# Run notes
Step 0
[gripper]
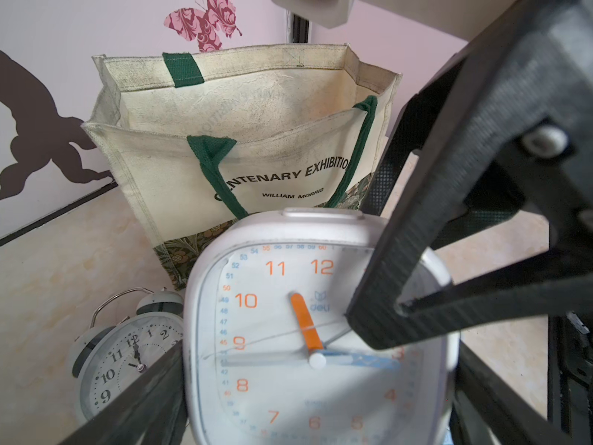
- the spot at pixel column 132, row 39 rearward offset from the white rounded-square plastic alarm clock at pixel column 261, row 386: 35.3 cm.
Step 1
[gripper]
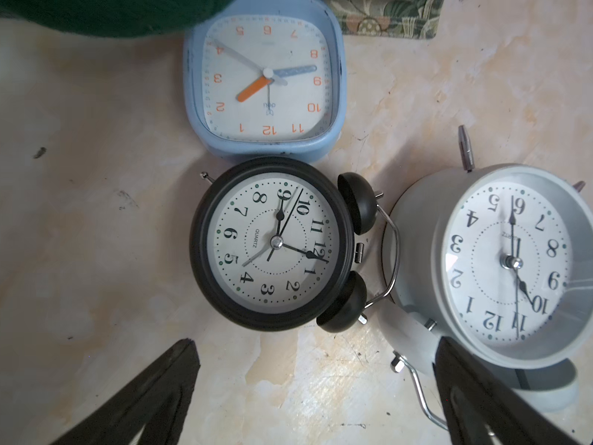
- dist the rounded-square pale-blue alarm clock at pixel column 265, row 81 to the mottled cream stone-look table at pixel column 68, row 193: 13.8 cm.
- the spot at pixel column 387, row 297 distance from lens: 16.7 cm.
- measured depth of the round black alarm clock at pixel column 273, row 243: 13.2 cm.
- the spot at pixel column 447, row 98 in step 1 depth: 18.5 cm.
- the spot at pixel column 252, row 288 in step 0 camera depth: 8.0 cm.
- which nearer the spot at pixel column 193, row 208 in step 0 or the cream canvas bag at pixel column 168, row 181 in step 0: The cream canvas bag at pixel column 168, row 181 in step 0.
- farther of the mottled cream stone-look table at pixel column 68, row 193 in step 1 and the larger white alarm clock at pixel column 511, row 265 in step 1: The mottled cream stone-look table.
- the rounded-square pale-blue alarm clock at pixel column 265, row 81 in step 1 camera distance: 14.6 cm.
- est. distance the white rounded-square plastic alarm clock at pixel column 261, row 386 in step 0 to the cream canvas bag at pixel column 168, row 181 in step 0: 21.5 cm.
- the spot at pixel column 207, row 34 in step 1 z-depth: 14.4 cm.
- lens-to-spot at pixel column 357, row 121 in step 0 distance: 26.2 cm.
